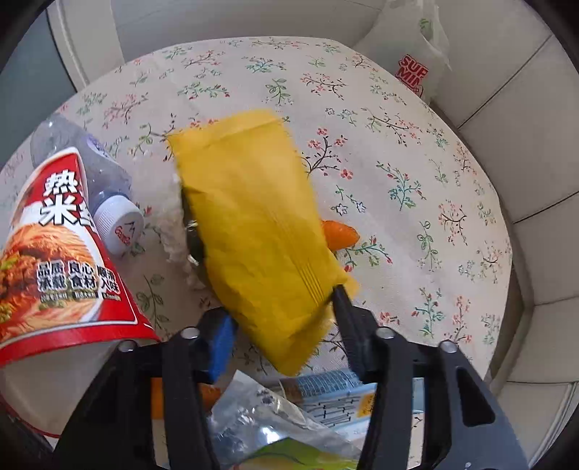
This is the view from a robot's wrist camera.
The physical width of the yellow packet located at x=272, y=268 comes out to 53mm.
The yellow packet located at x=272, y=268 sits 91mm from the camera.
